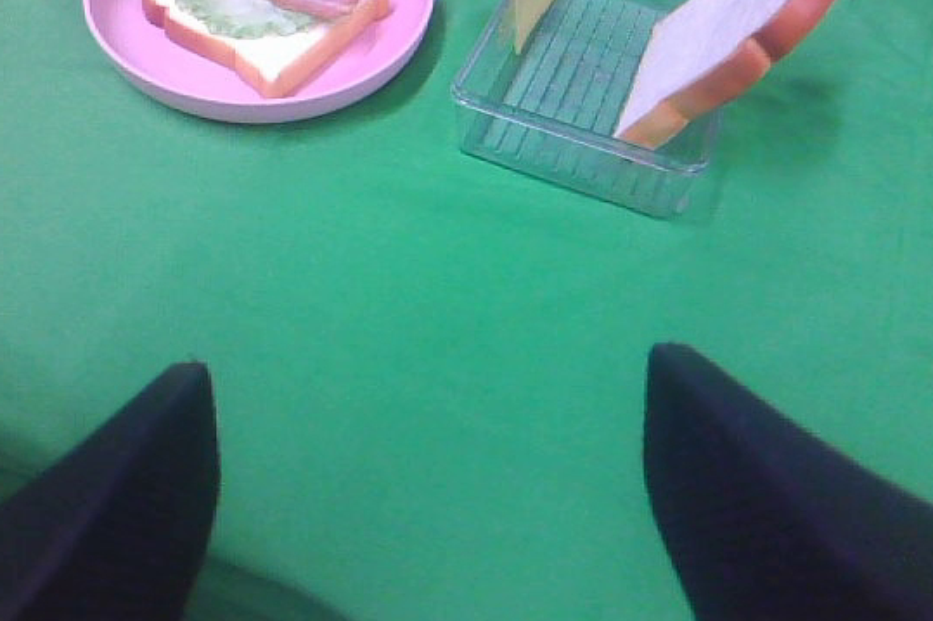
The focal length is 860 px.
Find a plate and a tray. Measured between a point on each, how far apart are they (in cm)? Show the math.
Plate: pixel (170, 73), depth: about 49.7 cm
Tray: pixel (589, 30), depth: about 54.8 cm
Offset across the image: about 25.3 cm
Depth offset = 54.8 - 49.7 = 5.1 cm
Straight-line distance = sqrt(offset across the image^2 + depth offset^2) = sqrt(25.3^2 + 5.1^2) = 25.8 cm
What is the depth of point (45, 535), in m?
0.076
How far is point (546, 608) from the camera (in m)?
0.329
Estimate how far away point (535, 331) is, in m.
0.405
